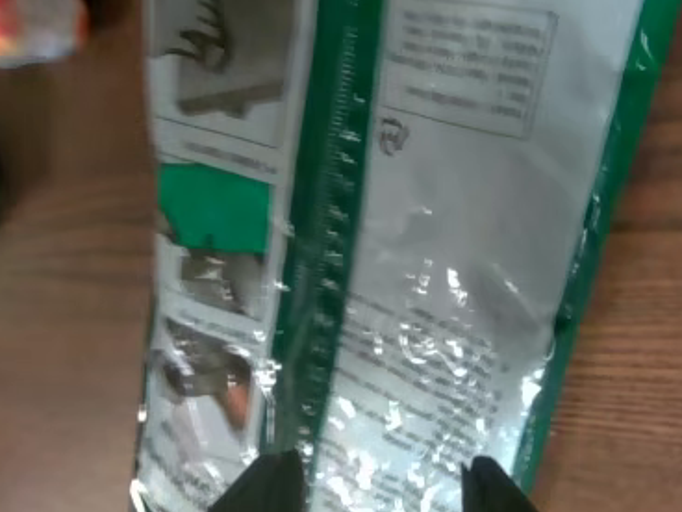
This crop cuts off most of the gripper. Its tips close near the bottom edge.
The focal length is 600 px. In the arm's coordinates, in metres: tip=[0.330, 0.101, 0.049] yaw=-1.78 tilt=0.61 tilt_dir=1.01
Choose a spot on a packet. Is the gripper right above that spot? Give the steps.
Packet: pixel (406, 78)
Spot straight below the gripper: (480, 390)
Gap right in the picture ~ -0.018 m
Gap up in the picture ~ 0.065 m
Picture right, in the arm's axes = (cos(yaw), sin(yaw)) = (cos(-1.78), sin(-1.78)) = (-0.208, -0.978)
Picture up, in the arm's axes = (-sin(yaw), cos(yaw)) = (0.978, -0.208)
Move = gap right * picture right + gap up * picture up = -0.018 * (-0.208, -0.978) + 0.065 * (0.978, -0.208) = (0.067, 0.004) m
New position = tip + move = (0.330, 0.101) + (0.067, 0.004) = (0.397, 0.105) m
Length of the move = sqrt(0.067**2 + 0.004**2) = 0.067 m
Lined up (within 0.02 m)? 0.067 >= 0.02, so no
